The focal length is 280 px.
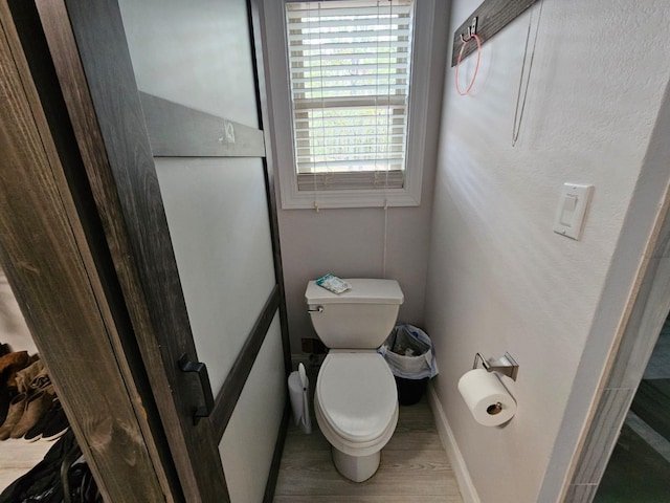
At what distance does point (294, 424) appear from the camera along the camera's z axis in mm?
1653

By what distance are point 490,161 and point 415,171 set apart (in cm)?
62

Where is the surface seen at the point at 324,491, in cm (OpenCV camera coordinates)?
(-5, 112, 133)

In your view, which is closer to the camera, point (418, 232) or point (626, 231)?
point (626, 231)

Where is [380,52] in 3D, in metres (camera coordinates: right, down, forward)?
(0.23, -1.02, 1.45)

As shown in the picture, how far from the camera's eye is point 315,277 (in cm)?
183

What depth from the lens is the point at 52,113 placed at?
39 cm

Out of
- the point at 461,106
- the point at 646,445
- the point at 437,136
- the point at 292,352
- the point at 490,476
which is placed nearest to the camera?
the point at 646,445

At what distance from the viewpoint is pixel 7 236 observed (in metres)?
0.43

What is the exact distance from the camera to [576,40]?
2.06 ft

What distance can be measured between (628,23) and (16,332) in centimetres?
244

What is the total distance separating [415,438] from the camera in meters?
1.55

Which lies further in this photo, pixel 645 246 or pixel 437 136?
pixel 437 136

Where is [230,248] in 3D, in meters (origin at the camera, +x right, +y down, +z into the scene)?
(-0.34, -0.01, 0.91)

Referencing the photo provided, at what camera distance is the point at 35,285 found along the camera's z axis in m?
0.46

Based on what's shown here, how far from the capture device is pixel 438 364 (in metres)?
1.60

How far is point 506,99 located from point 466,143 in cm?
30

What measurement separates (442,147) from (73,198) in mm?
1524

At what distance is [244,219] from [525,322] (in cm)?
97

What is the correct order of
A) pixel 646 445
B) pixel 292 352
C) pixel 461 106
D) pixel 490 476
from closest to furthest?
pixel 646 445
pixel 490 476
pixel 461 106
pixel 292 352

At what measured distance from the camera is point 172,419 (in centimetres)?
57

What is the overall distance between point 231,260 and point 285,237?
2.76 ft

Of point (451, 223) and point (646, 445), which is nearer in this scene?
point (646, 445)
